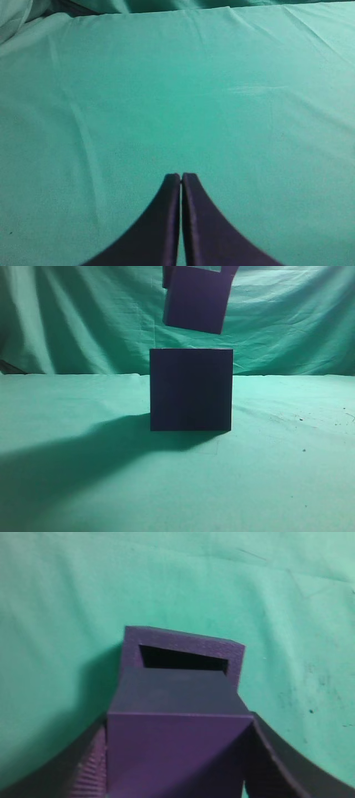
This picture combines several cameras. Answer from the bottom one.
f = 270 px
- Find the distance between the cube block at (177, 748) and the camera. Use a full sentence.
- The range from the camera to the cube block at (177, 748) is 10.7 centimetres.
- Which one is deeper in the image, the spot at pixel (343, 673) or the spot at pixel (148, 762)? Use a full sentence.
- Of the two, the spot at pixel (148, 762) and the spot at pixel (343, 673), the farther is the spot at pixel (343, 673).
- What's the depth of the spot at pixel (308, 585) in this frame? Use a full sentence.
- Along the camera's viewing axis, the spot at pixel (308, 585) is 24.2 centimetres out.
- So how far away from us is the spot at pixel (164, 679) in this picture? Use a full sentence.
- The scene depth at the spot at pixel (164, 679) is 14.1 centimetres.
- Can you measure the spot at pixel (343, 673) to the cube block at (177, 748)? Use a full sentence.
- The cube block at (177, 748) lies at a distance from the spot at pixel (343, 673) of about 20.6 centimetres.
